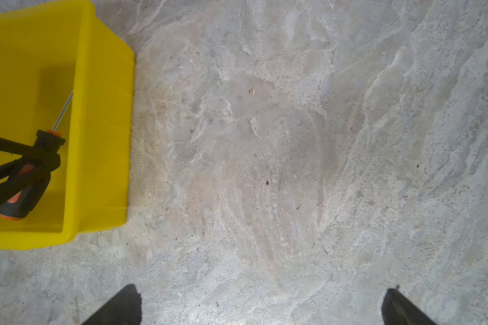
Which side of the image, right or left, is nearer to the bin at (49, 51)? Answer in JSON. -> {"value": "left"}
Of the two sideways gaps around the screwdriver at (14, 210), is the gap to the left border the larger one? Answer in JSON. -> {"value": "no"}
